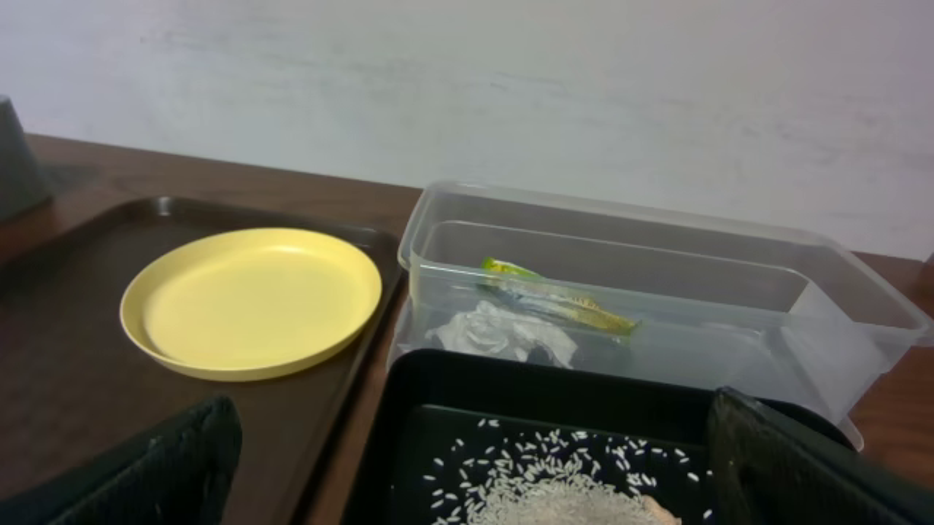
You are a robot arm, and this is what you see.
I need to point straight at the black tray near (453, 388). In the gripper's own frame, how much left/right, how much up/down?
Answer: left: 0.7cm; down: 13.0cm
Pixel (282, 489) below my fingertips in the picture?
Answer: yes
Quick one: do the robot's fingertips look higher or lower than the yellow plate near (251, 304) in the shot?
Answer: lower
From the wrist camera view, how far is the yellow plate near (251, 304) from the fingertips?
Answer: 32.7cm
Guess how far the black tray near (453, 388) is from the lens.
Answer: 30.4cm
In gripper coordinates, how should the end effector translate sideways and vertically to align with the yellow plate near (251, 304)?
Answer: left: 17.0cm; down: 11.6cm
